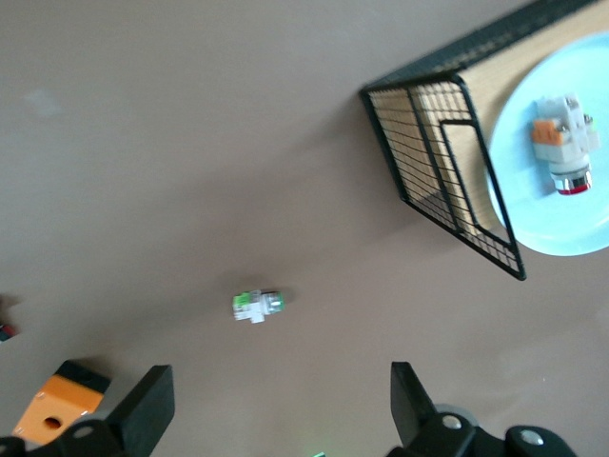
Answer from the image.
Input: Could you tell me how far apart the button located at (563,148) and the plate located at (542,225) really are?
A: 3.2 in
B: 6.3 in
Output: A
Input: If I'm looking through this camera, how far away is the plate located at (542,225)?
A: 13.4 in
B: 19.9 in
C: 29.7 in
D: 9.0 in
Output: A
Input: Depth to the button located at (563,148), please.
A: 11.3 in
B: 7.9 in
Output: A
